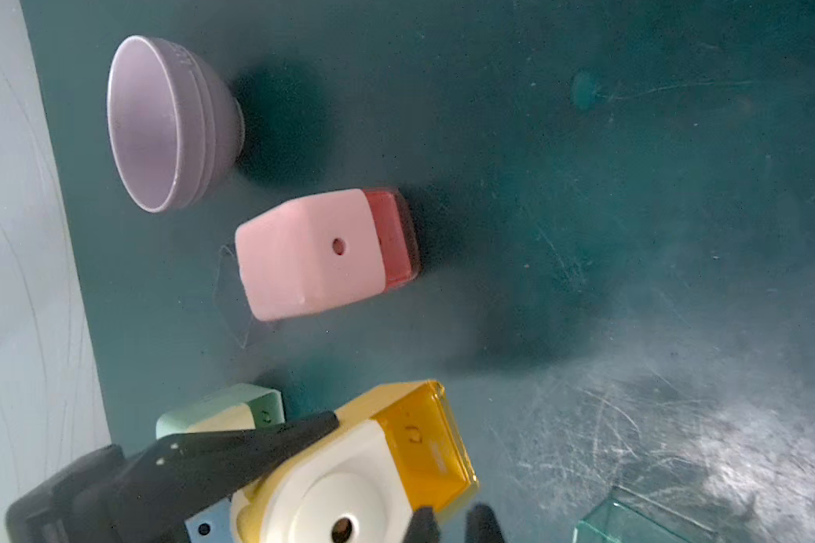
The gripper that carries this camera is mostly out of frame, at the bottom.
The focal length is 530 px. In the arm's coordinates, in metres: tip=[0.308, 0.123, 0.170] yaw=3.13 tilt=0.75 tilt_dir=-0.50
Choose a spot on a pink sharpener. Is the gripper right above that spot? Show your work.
Pink sharpener: at (318, 256)
Where the gripper would land: (691, 329)
Offset right in the image ≈ -0.148 m
Offset up in the image ≈ 0.021 m
Image right, in the arm's axes = (cos(yaw), sin(yaw)) = (cos(3.13), sin(3.13)) = (-1.000, 0.012)
Image up, in the arm's axes = (-sin(yaw), cos(yaw)) = (-0.012, -1.000)
Move = offset right * image right + offset up * image up = -0.148 * (-1.000, 0.012) + 0.021 * (-0.012, -1.000) = (0.148, -0.023) m
Goal = tip + move = (0.308, 0.123) + (0.148, -0.023) = (0.456, 0.100) m
Distance to move = sqrt(0.148^2 + (-0.023)^2) = 0.150 m
Lined up (within 0.02 m)? 0.150 >= 0.02, so no
